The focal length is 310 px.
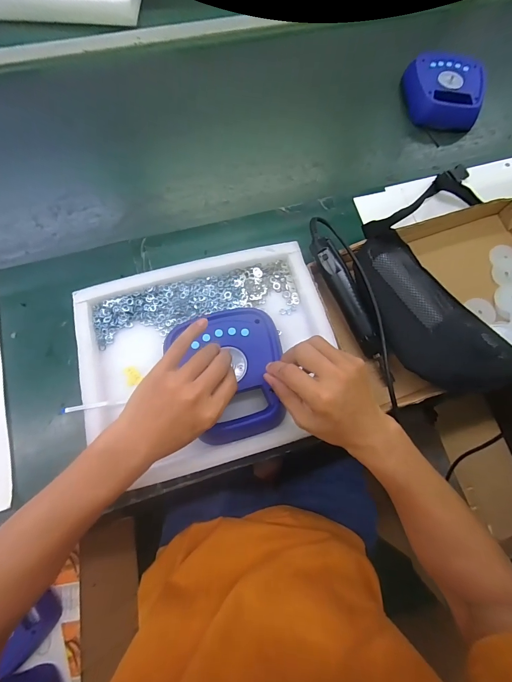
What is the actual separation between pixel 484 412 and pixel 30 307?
3.637ft

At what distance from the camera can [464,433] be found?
0.927 meters

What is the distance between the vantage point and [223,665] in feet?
0.980

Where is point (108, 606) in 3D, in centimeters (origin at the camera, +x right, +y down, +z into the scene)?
(-35.4, 63.8, 73.7)

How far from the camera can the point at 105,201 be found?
22.32 inches

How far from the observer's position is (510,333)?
1.591ft

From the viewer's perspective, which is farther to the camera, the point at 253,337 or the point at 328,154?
the point at 328,154

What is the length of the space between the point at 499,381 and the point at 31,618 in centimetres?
100.1

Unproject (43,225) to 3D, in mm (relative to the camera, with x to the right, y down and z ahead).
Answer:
(-374, -202, 539)

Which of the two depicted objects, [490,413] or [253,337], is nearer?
[253,337]

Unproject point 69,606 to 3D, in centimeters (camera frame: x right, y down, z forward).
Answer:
(-42.0, 59.8, 69.2)

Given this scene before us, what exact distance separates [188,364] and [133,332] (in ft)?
0.583

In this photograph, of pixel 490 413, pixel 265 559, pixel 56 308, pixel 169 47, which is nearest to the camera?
pixel 265 559

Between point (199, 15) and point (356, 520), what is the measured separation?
47.77 inches

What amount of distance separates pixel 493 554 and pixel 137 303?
0.552 m

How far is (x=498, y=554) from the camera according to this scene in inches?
13.71

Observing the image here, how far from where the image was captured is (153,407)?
1.035 feet

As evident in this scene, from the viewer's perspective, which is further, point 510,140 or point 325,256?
point 510,140

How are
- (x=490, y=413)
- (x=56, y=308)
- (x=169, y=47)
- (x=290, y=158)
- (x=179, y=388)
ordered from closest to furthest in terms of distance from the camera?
1. (x=179, y=388)
2. (x=56, y=308)
3. (x=290, y=158)
4. (x=169, y=47)
5. (x=490, y=413)

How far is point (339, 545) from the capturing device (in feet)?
1.616

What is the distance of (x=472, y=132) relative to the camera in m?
0.649

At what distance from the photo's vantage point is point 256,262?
0.492 m

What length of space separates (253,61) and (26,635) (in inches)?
52.89
